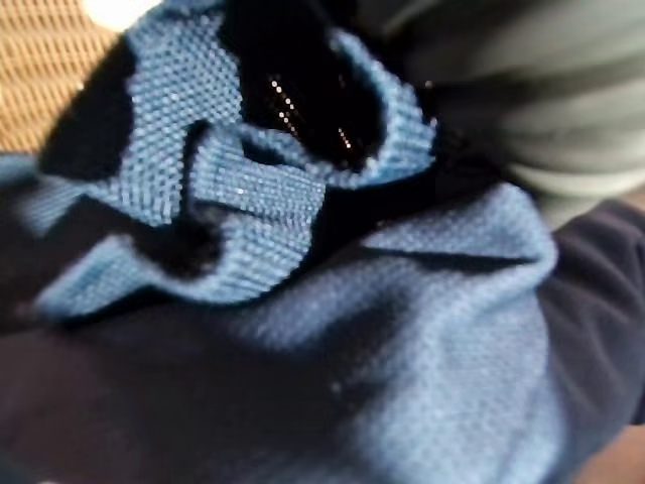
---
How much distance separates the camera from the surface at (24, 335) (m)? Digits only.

0.074

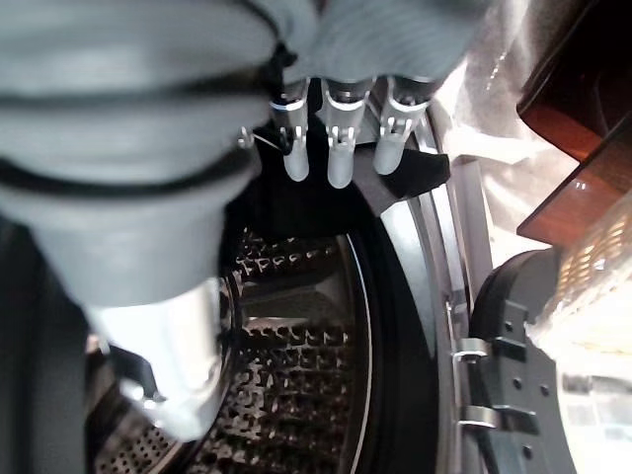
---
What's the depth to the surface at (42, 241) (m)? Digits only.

0.067

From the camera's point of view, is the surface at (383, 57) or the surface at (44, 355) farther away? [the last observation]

surface at (44, 355)

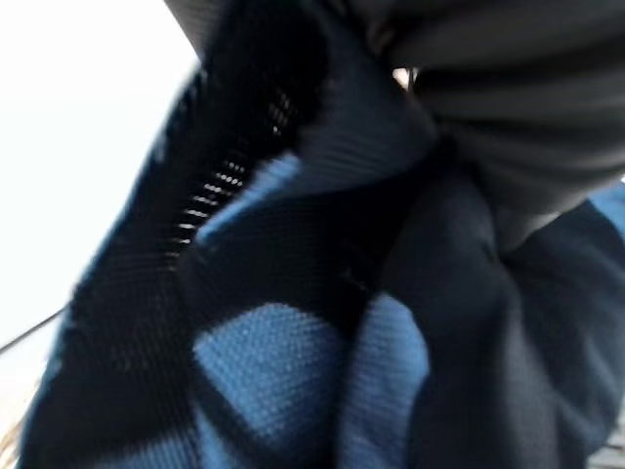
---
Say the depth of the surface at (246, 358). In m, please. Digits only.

0.082

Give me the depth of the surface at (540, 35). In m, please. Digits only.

0.062

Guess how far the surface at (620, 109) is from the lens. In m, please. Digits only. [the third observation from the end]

0.069

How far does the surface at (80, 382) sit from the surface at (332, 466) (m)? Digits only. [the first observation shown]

0.056

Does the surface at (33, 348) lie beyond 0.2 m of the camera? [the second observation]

No.

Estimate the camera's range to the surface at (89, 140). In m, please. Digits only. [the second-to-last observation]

0.053

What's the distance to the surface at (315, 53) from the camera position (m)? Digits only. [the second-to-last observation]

0.071

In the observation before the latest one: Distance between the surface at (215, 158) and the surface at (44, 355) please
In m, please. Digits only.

0.106

